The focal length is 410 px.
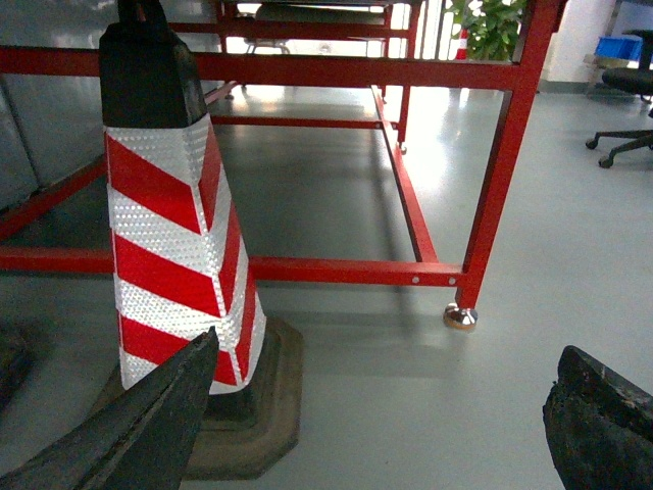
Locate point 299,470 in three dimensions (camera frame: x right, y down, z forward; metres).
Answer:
(-0.058, 0.355, 0.673)

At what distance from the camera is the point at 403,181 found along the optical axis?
1.358 metres

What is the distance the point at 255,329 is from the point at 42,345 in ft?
1.653

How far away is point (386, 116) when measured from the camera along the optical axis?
2184 mm

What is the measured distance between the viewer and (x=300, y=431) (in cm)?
73.1

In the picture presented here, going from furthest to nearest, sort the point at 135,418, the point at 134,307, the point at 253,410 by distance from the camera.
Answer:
the point at 253,410 > the point at 134,307 > the point at 135,418

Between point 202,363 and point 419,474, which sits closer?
point 202,363

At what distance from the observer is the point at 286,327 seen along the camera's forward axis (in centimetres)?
92.0

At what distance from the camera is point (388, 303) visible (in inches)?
41.44

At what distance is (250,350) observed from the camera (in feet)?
2.293

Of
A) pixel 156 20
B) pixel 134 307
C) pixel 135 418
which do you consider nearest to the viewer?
pixel 135 418

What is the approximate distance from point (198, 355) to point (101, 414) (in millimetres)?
23

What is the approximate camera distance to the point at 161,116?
489 mm

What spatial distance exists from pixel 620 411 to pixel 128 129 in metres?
0.544

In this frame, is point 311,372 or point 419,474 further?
point 311,372

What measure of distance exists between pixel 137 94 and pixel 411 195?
918mm

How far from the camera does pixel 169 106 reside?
0.487 m

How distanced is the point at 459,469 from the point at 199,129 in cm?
66.9

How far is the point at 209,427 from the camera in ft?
2.245

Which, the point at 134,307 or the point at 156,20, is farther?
the point at 134,307

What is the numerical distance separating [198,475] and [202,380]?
25.91 inches

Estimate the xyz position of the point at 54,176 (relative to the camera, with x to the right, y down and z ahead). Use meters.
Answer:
(-0.987, -0.277, 1.435)

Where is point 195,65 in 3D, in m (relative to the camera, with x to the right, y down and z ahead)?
(-0.180, -0.244, 0.527)
